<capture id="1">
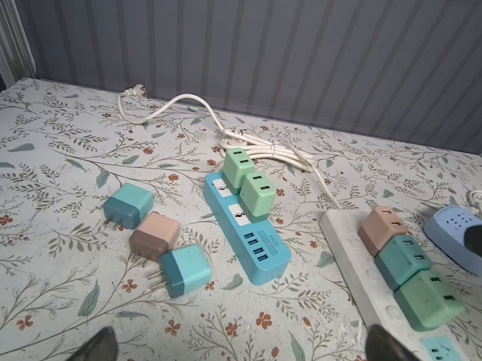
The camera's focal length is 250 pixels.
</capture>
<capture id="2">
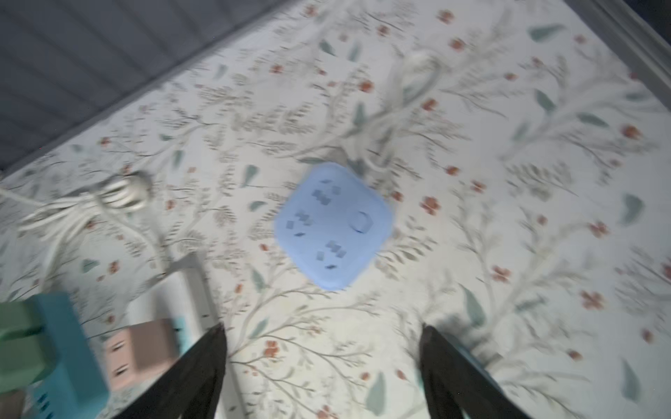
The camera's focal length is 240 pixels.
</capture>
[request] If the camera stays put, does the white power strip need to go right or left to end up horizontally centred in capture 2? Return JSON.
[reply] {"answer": "right"}
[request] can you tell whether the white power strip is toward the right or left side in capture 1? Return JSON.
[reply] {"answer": "right"}
